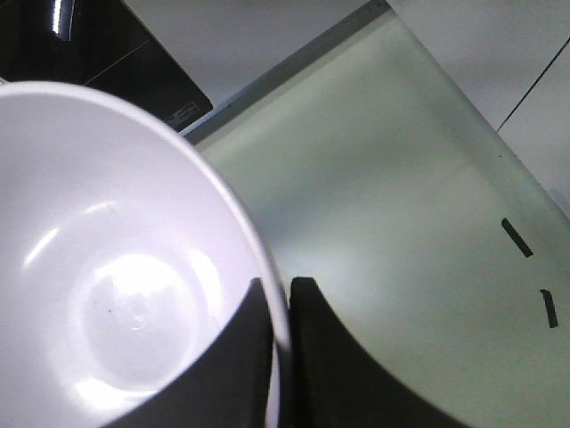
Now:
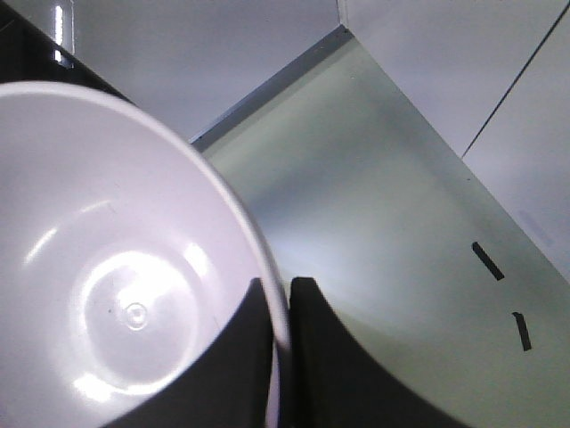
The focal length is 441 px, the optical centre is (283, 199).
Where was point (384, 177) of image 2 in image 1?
[415, 152]
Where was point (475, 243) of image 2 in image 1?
[504, 220]
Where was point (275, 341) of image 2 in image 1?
on the gripper
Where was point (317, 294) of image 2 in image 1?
on the gripper
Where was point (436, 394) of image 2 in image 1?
[460, 365]
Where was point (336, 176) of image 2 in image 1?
[366, 149]
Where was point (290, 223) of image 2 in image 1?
[319, 194]
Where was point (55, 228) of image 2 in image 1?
moved
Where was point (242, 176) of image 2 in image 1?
[272, 147]
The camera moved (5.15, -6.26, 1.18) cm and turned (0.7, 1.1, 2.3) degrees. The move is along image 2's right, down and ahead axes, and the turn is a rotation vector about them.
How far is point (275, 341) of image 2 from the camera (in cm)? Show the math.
In image 1: it moves with the camera, so can't triangulate
Depth by eye: about 7.5 cm
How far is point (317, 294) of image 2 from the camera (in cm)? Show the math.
In image 1: it moves with the camera, so can't triangulate
Depth by eye: about 10.3 cm
